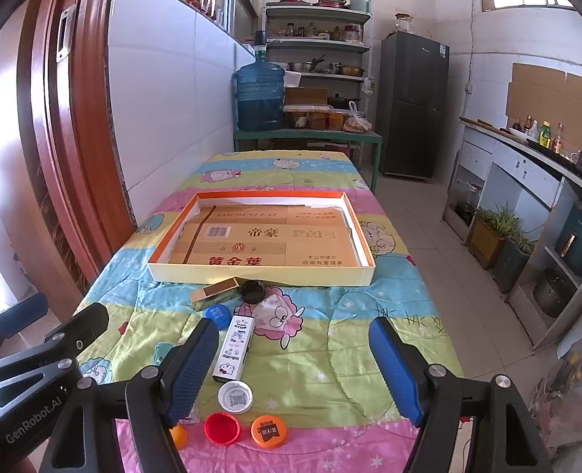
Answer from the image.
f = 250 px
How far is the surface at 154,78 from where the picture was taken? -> 42.6 centimeters
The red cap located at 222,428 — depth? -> 15.5 centimeters
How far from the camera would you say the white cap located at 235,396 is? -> 18.6 centimeters
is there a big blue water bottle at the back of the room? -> yes, there's a big blue water bottle at the back.
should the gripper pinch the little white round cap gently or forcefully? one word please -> gently
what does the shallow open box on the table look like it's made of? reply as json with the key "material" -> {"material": "cardboard"}
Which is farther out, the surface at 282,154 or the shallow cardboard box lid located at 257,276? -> the surface at 282,154
